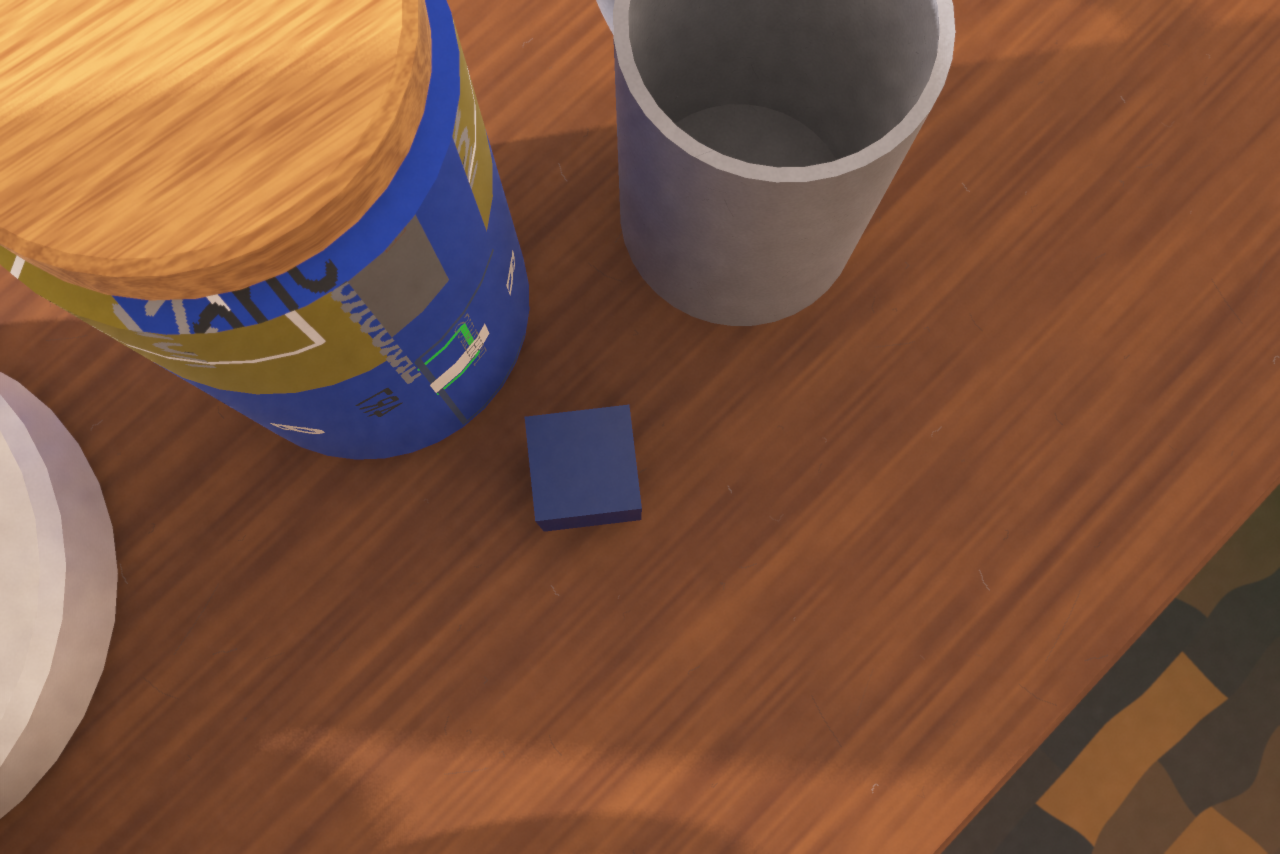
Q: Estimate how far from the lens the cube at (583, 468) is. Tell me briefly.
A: It's about 277 mm away.
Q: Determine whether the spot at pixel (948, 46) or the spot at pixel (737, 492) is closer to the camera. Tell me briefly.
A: The spot at pixel (948, 46), it seems.
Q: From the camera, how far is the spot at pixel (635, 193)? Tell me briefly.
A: Somewhere near 262 mm.
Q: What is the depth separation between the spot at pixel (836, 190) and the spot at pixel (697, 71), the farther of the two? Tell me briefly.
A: The gap is 72 mm.
